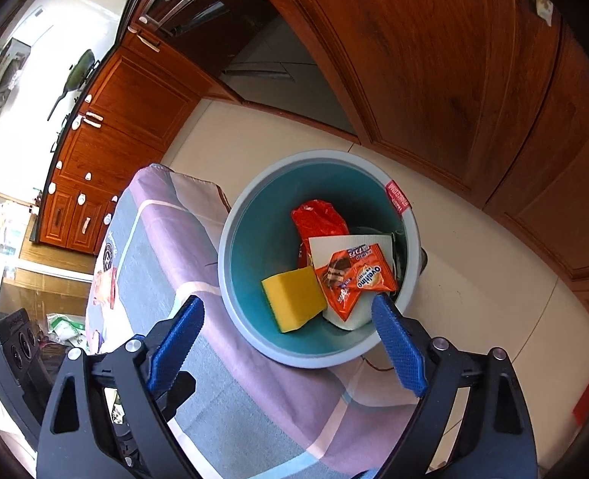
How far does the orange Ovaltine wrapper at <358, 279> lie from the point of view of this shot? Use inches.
10.7
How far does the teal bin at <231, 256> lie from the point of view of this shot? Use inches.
11.4
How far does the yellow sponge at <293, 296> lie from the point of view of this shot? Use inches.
10.6
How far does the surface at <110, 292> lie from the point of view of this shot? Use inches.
13.3
